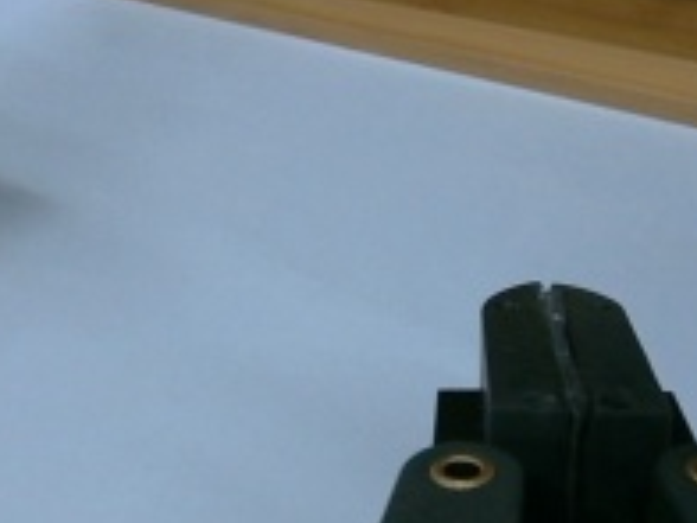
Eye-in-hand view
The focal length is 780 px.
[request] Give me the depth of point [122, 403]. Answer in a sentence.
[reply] The camera is 21.4cm from point [122, 403].
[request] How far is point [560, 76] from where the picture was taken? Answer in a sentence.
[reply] It's about 25.0cm away.
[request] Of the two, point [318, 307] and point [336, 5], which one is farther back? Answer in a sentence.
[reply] I'd go with point [336, 5].
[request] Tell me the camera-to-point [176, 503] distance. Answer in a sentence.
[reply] Its depth is about 18.8cm.
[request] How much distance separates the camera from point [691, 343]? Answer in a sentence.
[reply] Point [691, 343] sits about 17.7cm away.
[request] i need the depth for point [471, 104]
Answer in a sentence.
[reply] That's 26.2cm.
